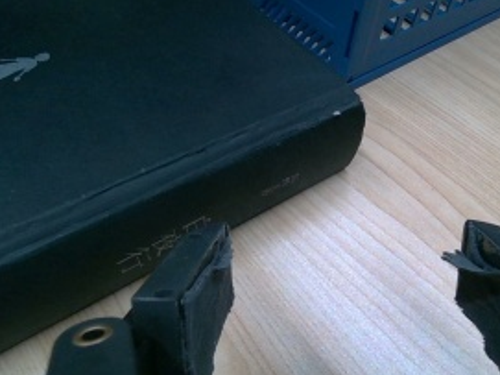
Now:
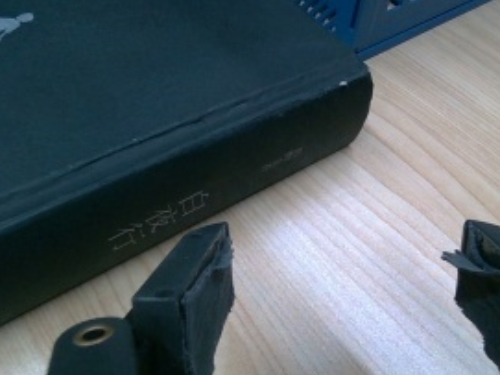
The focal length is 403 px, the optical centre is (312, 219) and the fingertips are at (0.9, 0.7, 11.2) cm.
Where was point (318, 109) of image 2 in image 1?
[313, 138]
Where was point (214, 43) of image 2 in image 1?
[216, 77]
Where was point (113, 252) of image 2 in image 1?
[121, 274]
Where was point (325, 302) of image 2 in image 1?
[322, 320]
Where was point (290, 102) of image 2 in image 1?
[287, 132]
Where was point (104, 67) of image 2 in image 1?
[114, 102]
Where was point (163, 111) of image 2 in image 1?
[168, 143]
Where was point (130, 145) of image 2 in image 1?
[138, 174]
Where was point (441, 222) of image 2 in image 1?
[433, 242]
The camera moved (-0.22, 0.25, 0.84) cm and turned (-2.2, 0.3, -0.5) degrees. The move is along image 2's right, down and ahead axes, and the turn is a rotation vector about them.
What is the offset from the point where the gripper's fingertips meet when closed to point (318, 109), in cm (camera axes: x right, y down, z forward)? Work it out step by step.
In image 1: (313, 138)
Lens distortion: small
Corrected for the turn = (313, 138) rotated by (2.2, -0.3, 0.5) degrees = (312, 122)
Shift in y = 122 - 109 = 13 px
Pixels from centre = 122 - 219 = -97 px
Depth = (focal length · move down - pixels from centre · move ahead) / shift = (403 · 0.25 - (-97) · 0.84) / 13 = (100.75 - (-81.48)) / 13 = 182.23 / 13 = 14.0 cm
Right of the camera = (x - centre x) · depth / focal length = (318 - 312) · 14.0 / 403 = 0.2 cm
Down from the camera = (y - centre y) · depth / focal length = (109 - 219) · 14.0 / 403 = -3.8 cm
From the fingertips = (right, down, depth) - fingertips = (0.2, -3.8, 14.0) - (0.9, 0.7, 11.2) = (-0.7, -4.5, 2.8) cm
Between the fingers? no
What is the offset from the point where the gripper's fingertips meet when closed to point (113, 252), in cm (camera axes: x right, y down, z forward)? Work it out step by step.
In image 1: (121, 274)
Lens distortion: small
Corrected for the turn = (121, 274) rotated by (2.2, -0.3, 0.5) degrees = (119, 257)
Shift in x = 119 - 113 = 6 px, too small to triangulate
Depth ≈ 12.5 cm
Right of the camera = (x - centre x) · depth / focal length = (113 - 312) · 12.5 / 403 = -6.2 cm
Down from the camera = (y - centre y) · depth / focal length = (252 - 219) · 12.5 / 403 = 1.0 cm
From the fingertips = (right, down, depth) - fingertips = (-6.2, 1.0, 12.5) - (0.9, 0.7, 11.2) = (-7.1, 0.3, 1.3) cm
Between the fingers? no
